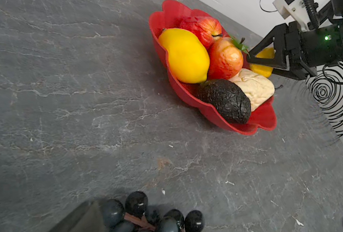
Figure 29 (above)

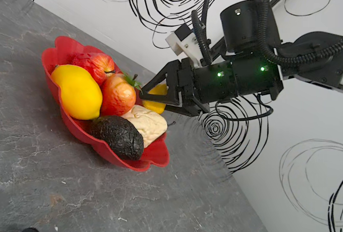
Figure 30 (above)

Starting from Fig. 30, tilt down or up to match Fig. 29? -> down
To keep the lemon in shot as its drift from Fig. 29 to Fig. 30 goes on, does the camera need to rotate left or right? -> left
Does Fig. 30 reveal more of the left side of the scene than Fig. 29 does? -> no
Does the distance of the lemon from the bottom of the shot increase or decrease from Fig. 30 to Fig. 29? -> increase
